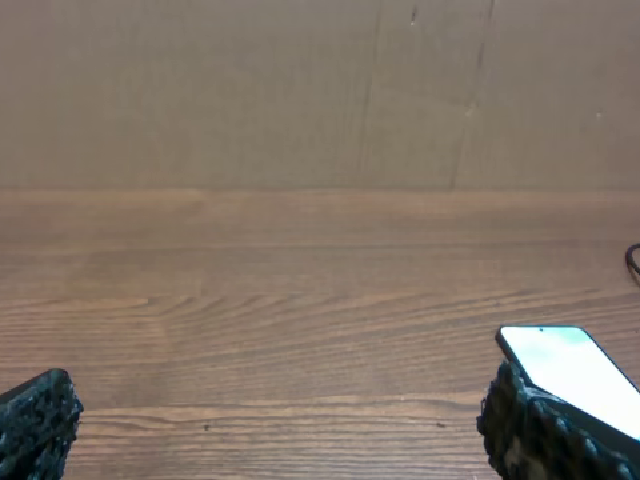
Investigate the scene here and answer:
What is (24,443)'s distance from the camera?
0.07 metres

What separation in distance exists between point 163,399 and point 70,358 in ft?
0.29

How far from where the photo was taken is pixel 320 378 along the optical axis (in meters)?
0.33

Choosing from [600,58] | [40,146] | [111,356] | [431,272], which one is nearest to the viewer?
[111,356]

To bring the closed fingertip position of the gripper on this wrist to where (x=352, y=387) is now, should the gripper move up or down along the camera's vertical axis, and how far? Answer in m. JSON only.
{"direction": "down", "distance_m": 0.074}

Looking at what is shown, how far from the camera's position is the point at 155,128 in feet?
1.86

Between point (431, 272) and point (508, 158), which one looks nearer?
point (431, 272)

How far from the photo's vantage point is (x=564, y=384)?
0.33 m

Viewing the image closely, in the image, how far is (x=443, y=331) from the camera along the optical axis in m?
0.38

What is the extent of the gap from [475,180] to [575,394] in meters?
0.41

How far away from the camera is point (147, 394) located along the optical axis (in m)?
0.30

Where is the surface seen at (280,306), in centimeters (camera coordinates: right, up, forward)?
(-3.6, -6.0, 39.3)

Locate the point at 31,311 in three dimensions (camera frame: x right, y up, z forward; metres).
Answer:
(-0.254, -0.063, 0.361)

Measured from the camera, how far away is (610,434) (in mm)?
69

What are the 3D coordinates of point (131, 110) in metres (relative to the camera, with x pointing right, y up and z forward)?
(-0.249, 0.171, 0.552)

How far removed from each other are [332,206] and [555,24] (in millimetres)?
371

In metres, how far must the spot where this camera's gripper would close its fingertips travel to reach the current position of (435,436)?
0.23

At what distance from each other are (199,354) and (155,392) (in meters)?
0.05

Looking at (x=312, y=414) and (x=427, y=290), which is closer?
(x=312, y=414)

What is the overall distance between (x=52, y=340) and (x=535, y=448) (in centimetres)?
36.1

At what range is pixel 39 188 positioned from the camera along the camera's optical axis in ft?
1.89

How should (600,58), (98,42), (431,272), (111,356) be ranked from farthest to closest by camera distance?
(600,58), (98,42), (431,272), (111,356)

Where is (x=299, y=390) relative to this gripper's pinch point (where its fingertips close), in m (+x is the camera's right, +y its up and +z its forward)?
(-0.007, -0.075, 0.218)

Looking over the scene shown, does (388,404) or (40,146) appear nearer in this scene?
(388,404)

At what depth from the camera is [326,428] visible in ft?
0.94

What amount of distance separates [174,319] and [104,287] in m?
0.09

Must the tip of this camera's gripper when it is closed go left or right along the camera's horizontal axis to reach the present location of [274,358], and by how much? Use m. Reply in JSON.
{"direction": "left", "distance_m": 0.028}
